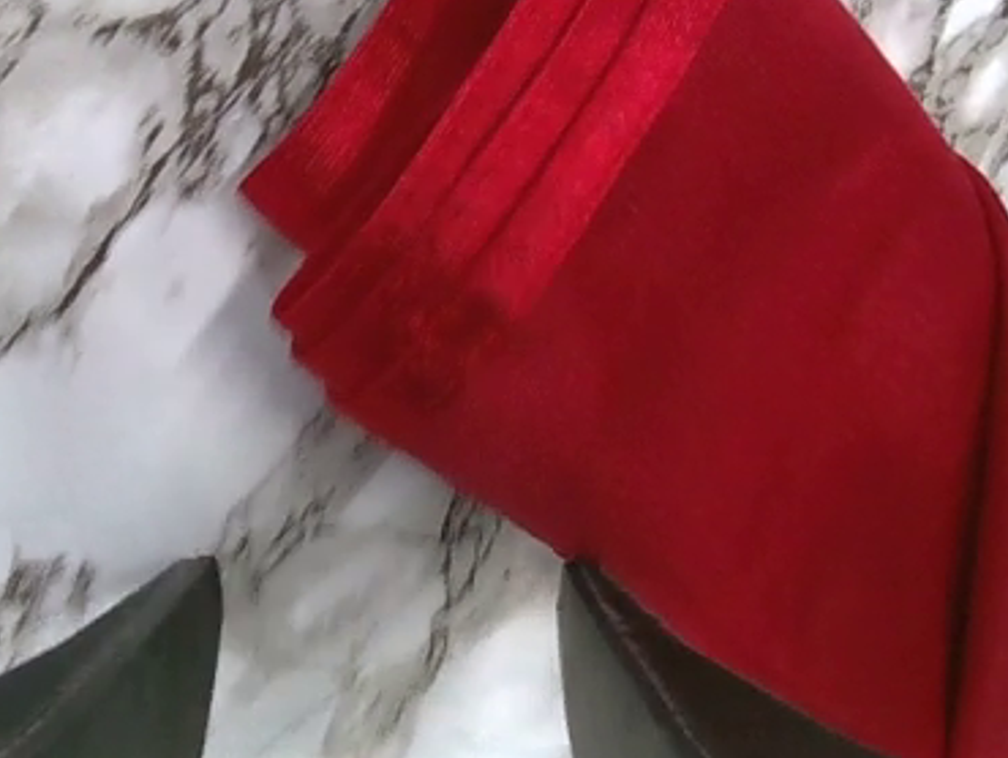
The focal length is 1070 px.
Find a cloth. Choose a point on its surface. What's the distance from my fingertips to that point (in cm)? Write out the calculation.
Where the fingertips would meet: pixel (383, 586), depth: about 14.9 cm
Cloth: pixel (655, 263), depth: about 12.9 cm
Forward = object depth - fingertip depth = 12.9 - 14.9 = -2.0 cm
Right of the fingertips: about 3.4 cm
Down from the fingertips: about -4.1 cm
Distance = sqrt(forward^2 + right^2 + down^2) = sqrt((-2.0)^2 + 3.4^2 + (-4.1)^2) = 5.7 cm
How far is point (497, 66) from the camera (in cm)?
11.2
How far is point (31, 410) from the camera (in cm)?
14.0
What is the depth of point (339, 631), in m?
0.167
